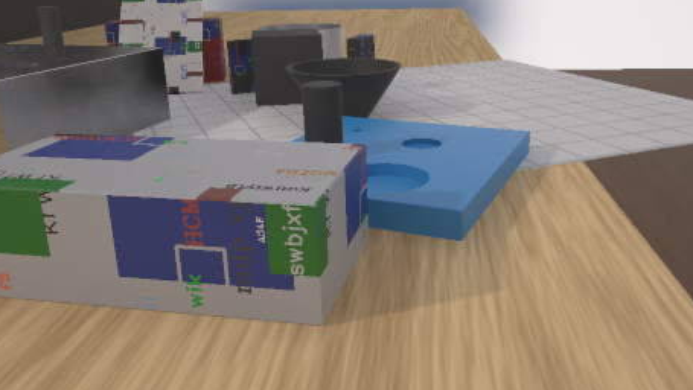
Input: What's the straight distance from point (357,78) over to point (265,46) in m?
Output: 0.122 m
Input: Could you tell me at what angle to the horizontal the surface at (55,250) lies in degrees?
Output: 90 deg
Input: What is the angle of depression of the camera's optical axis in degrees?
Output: 20 deg
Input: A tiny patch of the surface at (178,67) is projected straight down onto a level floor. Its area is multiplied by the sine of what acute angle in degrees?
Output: 46 deg
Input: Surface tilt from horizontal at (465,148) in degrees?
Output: 0 deg
